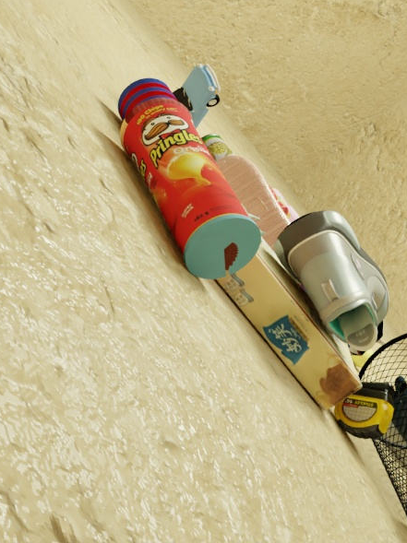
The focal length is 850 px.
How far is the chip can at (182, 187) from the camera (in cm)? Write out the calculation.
Opposite edges: (149, 102), (238, 271)
True span parallel to the image plane ≈ 20.4 cm
Apparent span = √((238 − 149)² + (271 − 102)²) = 191 px
Depth = focal length × true span / apparent span = 850 × 20.4 / 191 = 90.8 cm
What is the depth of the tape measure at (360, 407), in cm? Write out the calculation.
Opposite edges: (333, 410), (394, 410)
True span parallel to the image plane ≈ 7.0 cm
Apparent span = 394 − 333 = 61 px
Depth = focal length × true span / apparent span = 850 × 7.0 / 61 = 97.5 cm
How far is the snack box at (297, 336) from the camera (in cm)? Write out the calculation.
Opposite edges: (244, 267), (347, 395)
True span parallel to the image plane ≈ 19.4 cm
Apparent span = √((347 − 244)² + (395 − 267)²) = 164 px
Depth = focal length × true span / apparent span = 850 × 19.4 / 164 = 100.5 cm
